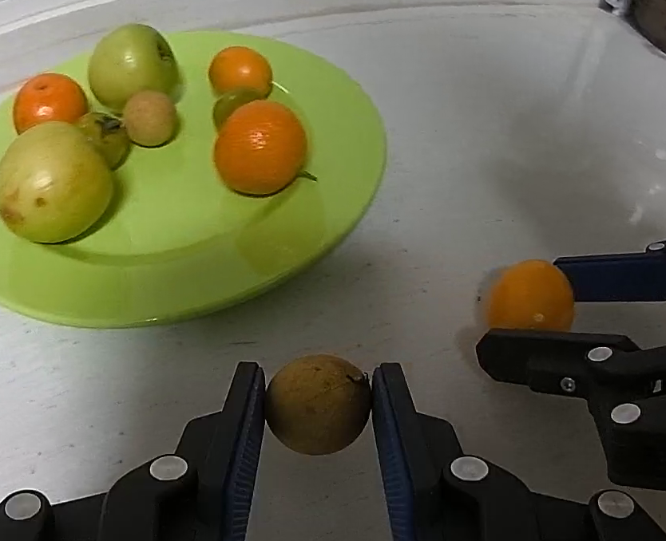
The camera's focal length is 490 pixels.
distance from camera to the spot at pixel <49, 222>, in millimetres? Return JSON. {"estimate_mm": 161}
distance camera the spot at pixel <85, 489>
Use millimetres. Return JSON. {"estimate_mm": 131}
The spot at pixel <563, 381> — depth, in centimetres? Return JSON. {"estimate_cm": 12.5}
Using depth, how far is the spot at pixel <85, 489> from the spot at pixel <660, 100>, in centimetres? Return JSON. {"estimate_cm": 47.6}
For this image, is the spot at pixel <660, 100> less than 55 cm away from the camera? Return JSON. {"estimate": true}
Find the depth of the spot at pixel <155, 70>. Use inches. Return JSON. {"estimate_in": 8.7}
